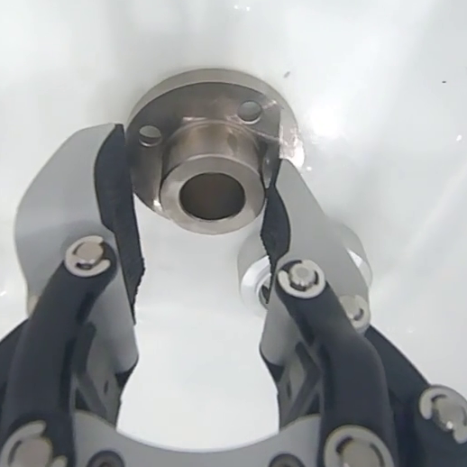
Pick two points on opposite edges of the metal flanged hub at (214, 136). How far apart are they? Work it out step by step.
Real size ≈ 4.8 cm
Endpoints: (157, 212), (258, 80)
Size in pixels = √((258 − 157)² + (212 − 80)²) = 166 px
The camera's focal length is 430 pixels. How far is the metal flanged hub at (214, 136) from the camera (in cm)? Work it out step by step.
Depth = focal length × real size ÷ size in pixels = 430 × 4.8 ÷ 166 = 12.4 cm
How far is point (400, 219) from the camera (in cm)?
15.8
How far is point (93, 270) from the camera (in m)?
0.09
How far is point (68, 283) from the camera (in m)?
0.08
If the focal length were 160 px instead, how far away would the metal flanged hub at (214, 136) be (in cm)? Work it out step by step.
Depth = focal length × real size ÷ size in pixels = 160 × 4.8 ÷ 166 = 4.6 cm
